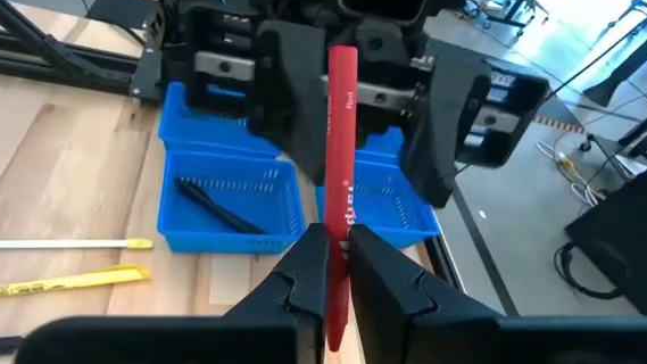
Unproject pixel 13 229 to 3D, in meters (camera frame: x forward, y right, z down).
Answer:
(0.351, -0.309, 0.047)

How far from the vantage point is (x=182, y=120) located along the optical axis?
1.629ft

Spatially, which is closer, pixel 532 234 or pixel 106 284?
pixel 106 284

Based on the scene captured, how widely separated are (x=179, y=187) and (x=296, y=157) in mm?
329

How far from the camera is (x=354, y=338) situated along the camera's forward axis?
0.41 m

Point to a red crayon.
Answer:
(340, 173)

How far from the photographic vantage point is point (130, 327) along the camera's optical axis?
3.5 cm

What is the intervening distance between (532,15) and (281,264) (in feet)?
17.15

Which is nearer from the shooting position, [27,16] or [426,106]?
[426,106]

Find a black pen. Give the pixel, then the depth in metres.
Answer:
(214, 206), 0.432 metres

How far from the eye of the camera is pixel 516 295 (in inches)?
67.31

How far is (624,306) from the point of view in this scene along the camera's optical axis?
6.209 ft

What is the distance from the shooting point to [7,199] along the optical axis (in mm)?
367

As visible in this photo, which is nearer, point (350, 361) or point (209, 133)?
point (350, 361)

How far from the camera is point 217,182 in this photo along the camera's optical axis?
45.7 cm

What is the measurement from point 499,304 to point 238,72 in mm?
1767

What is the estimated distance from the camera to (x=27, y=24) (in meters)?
0.44

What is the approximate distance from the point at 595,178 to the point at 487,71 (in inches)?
123.33

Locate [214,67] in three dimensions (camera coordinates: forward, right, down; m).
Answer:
(0.179, -0.054, -0.057)
